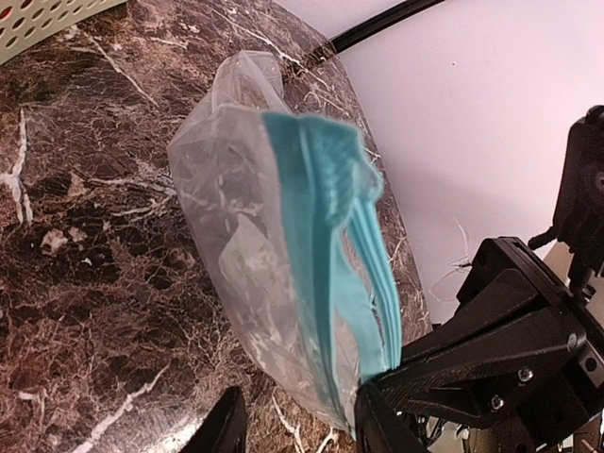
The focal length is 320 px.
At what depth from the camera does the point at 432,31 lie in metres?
0.603

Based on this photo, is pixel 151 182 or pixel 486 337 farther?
pixel 151 182

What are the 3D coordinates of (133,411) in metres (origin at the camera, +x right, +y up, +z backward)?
(-0.090, -0.103, -0.146)

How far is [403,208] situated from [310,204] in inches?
26.24

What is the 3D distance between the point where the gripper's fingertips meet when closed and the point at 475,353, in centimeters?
6.0

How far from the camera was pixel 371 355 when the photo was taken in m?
0.092

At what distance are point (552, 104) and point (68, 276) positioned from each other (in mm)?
794

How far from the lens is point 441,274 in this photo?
2.204 feet

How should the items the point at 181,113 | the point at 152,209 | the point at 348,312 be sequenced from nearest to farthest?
1. the point at 348,312
2. the point at 152,209
3. the point at 181,113

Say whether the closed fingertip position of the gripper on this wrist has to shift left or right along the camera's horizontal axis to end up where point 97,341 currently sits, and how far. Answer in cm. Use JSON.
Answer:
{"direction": "left", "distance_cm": 10.8}

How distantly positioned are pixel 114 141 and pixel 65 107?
42 millimetres

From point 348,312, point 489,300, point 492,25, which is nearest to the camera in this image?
point 348,312

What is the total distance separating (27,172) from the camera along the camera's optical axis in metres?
0.135

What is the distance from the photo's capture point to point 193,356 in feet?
0.629

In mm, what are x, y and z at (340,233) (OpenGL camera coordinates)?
(12, -1, -84)

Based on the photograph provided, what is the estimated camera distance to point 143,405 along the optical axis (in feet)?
0.501

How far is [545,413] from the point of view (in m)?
0.095

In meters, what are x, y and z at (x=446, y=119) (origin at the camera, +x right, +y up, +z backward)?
(0.331, 0.235, -0.622)

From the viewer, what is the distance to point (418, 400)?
0.332 ft

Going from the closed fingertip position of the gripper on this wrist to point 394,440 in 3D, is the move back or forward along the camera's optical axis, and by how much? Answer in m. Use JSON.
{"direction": "back", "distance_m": 0.033}

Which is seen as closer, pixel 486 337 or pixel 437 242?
pixel 486 337

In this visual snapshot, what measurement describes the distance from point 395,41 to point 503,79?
0.266m

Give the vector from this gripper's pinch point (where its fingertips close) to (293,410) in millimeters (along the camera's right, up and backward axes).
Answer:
(-2, -101, -154)

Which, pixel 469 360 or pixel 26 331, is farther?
pixel 26 331

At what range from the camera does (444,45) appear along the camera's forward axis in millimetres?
596

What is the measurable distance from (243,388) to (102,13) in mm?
316

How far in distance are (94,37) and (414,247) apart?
0.692 meters
